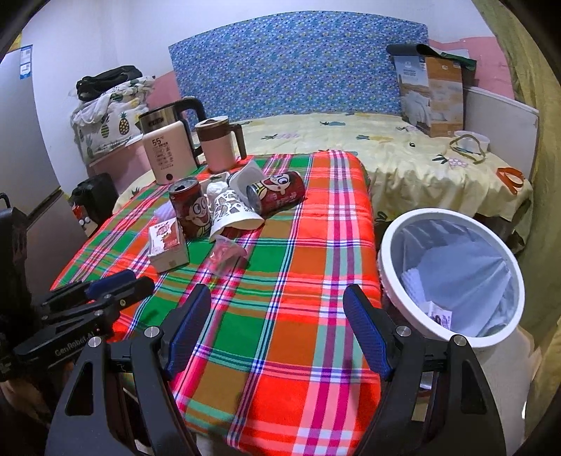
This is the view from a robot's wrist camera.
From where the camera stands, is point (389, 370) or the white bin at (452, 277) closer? point (389, 370)
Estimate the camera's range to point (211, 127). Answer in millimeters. 453 millimeters
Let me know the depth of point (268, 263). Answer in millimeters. 260 millimeters
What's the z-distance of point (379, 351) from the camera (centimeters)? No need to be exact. 7 centimeters
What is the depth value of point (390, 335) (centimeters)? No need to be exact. 7 centimeters
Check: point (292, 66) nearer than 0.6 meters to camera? no
